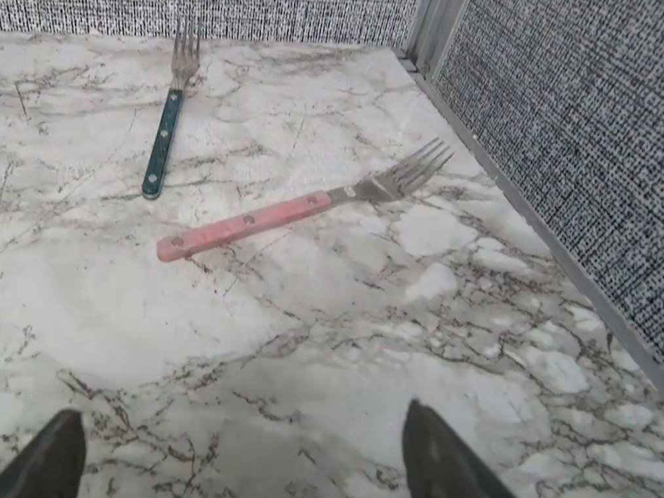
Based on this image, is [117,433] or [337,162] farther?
[337,162]

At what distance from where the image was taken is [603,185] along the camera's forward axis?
1.293 feet

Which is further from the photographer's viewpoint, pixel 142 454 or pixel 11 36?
pixel 11 36

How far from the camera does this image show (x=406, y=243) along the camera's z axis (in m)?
0.301

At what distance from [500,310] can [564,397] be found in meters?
0.048

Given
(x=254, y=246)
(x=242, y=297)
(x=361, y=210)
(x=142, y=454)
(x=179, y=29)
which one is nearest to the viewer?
(x=142, y=454)

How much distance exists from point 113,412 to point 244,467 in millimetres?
61

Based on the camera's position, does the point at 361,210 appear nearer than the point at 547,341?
No

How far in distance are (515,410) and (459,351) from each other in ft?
0.109

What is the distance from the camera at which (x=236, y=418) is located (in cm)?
20.2

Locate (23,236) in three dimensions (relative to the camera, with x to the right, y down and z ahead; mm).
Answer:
(-179, -6, 226)

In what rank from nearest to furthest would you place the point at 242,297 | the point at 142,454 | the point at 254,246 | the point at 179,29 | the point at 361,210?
the point at 142,454 < the point at 242,297 < the point at 254,246 < the point at 361,210 < the point at 179,29

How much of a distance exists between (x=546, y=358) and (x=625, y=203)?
0.175m

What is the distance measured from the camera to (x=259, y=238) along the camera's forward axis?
271mm

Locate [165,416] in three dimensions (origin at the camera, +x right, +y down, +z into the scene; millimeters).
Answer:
(-75, 68, 193)

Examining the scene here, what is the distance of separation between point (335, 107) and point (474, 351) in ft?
0.737

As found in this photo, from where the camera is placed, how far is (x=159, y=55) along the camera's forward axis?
387mm

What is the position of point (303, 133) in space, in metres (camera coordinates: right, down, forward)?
(-0.026, -0.090, 0.356)

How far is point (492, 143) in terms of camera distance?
49.9cm

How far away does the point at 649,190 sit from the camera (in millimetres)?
364

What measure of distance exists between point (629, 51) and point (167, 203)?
14.00 inches

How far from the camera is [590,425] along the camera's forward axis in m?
0.251

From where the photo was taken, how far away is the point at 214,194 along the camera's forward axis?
286 mm
